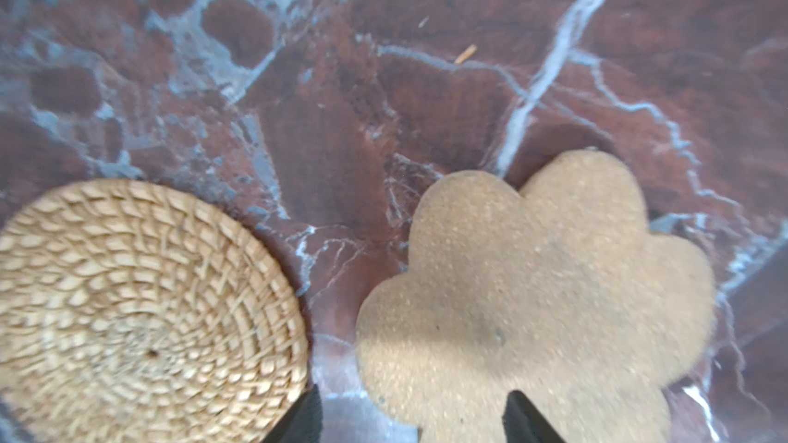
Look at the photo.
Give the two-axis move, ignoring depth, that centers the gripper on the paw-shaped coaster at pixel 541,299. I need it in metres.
0.043 m to the right, 0.024 m up
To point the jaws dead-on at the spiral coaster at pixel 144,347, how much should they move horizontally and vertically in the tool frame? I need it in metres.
0.089 m to the left, 0.008 m up
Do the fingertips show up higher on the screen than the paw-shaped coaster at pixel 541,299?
no
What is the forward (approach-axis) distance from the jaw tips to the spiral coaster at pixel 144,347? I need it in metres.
0.017 m
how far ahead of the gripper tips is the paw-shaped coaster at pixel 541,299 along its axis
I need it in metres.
0.019 m
